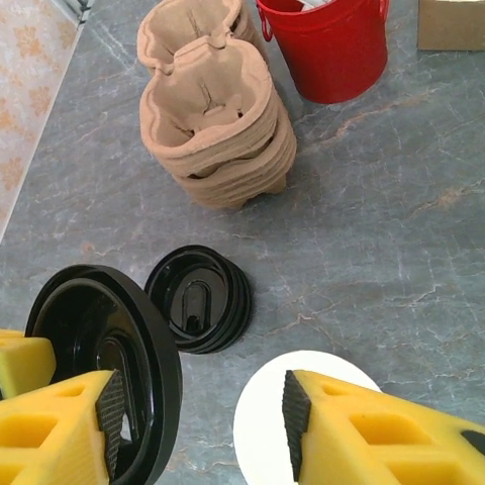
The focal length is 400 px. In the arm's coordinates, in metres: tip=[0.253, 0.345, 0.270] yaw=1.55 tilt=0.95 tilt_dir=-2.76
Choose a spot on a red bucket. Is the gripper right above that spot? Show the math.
Red bucket: pixel (333, 45)
Where the gripper would land: (363, 395)
Offset right in the picture ≈ 0.028 m, ignoring height (the point only appears left of the landing spot because of the viewpoint)
Offset up in the picture ≈ 0.267 m
Picture right, in the arm's axes = (cos(yaw), sin(yaw)) = (cos(1.55), sin(1.55)) = (0.021, 1.000)
Picture up, in the arm's axes = (-sin(yaw), cos(yaw)) = (-1.000, 0.021)
Move = offset right × picture right + offset up × picture up = 0.028 × (0.021, 1.000) + 0.267 × (-1.000, 0.021) = (-0.266, 0.034) m
Target = tip + move = (0.253, 0.345) + (-0.266, 0.034) = (-0.013, 0.379) m
Distance to move = √((-0.266)² + 0.034²) = 0.268 m
Lined up (within 0.02 m)? 0.268 ≥ 0.02, so no
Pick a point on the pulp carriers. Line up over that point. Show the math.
Pulp carriers: pixel (217, 111)
Where the gripper would land: (363, 395)
Offset right in the picture ≈ -0.074 m
Offset up in the picture ≈ 0.234 m
Picture right, in the arm's axes = (cos(yaw), sin(yaw)) = (cos(1.55), sin(1.55)) = (0.021, 1.000)
Picture up, in the arm's axes = (-sin(yaw), cos(yaw)) = (-1.000, 0.021)
Move = offset right × picture right + offset up × picture up = -0.074 × (0.021, 1.000) + 0.234 × (-1.000, 0.021) = (-0.236, -0.069) m
Target = tip + move = (0.253, 0.345) + (-0.236, -0.069) = (0.017, 0.276) m
Distance to move = √((-0.236)² + (-0.069)²) = 0.246 m
Lined up to begin with (within 0.02 m)? 0.246 ≥ 0.02, so no
